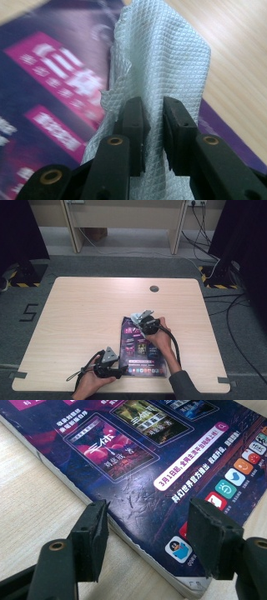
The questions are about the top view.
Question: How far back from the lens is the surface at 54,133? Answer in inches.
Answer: 4.3 inches, roughly.

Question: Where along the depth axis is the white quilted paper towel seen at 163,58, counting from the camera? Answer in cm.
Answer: Maybe 10.0 centimetres.

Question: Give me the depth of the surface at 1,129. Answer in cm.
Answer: Close to 10.2 centimetres.

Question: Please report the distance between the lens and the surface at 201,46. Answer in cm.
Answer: It's roughly 12.5 centimetres from the lens.

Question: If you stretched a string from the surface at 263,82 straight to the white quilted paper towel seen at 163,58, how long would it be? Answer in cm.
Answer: Best guess: 12.5 centimetres.

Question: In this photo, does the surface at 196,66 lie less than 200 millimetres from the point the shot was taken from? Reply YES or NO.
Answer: YES

